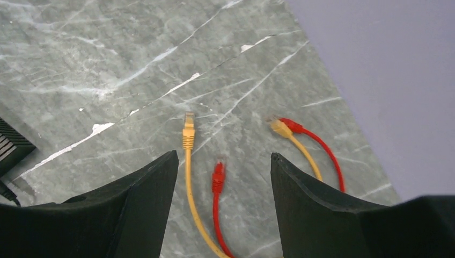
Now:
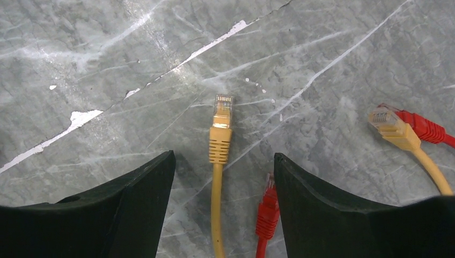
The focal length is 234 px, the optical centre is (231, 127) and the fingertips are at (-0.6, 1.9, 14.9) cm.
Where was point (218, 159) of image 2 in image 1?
[188, 146]
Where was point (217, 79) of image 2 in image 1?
[184, 104]
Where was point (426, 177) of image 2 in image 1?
[300, 154]
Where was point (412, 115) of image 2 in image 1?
[287, 120]
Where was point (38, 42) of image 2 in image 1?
[74, 82]
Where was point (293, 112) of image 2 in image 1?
[227, 121]
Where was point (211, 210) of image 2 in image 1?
[185, 182]
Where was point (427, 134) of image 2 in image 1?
[294, 129]
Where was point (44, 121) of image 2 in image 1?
[74, 130]
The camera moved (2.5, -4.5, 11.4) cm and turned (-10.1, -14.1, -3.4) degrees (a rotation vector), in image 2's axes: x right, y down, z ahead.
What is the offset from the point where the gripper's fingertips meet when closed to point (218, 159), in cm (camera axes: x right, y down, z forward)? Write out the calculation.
Same point in image 1: (188, 146)
Lens distortion: small
With the camera's turn undone = (188, 146) rotated by (10.1, 14.1, 3.4) degrees = (246, 104)
Shift in y = 104 − 159 = -55 px
Pixels from centre = 104 − 127 = -23 px
Depth = (focal length × move down − pixels from centre × move ahead) ÷ shift = (234 × (-4.5) − (-23) × 11.4) ÷ (-55) = (-1053 − (-262.2)) ÷ (-55) = -790.8 ÷ (-55) = 14.4 cm
Right of the camera = (x − centre x) × depth ÷ focal length = (218 − 231) × 14.4 ÷ 234 = -0.8 cm
Down from the camera = (y − centre y) × depth ÷ focal length = (159 − 127) × 14.4 ÷ 234 = 2.0 cm
Offset = (right, down, depth) − fingertips = (-0.8, 2.0, 14.4) − (-0.6, 1.9, 14.9) = (-0.2, 0.1, -0.5) cm
Between the fingers? yes
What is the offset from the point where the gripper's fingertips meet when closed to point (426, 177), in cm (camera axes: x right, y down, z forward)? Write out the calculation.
Same point in image 1: (300, 154)
Lens distortion: small
With the camera's turn undone = (300, 154) rotated by (10.1, 14.1, 3.4) degrees = (368, 119)
Shift in x = 368 − 426 = -58 px
Pixels from centre = 368 − 231 = 137 px
Depth = (focal length × move right − pixels from centre × move ahead) ÷ shift = (234 × 2.5 − 137 × 11.4) ÷ (-58) = (585 − 1561.8) ÷ (-58) = -976.8 ÷ (-58) = 16.8 cm
Right of the camera ≈ 14.2 cm
Down from the camera ≈ 3.6 cm
Offset = (right, down, depth) − fingertips = (14.2, 3.6, 16.8) − (-0.6, 1.9, 14.9) = (14.8, 1.7, 1.9) cm
Between the fingers? no
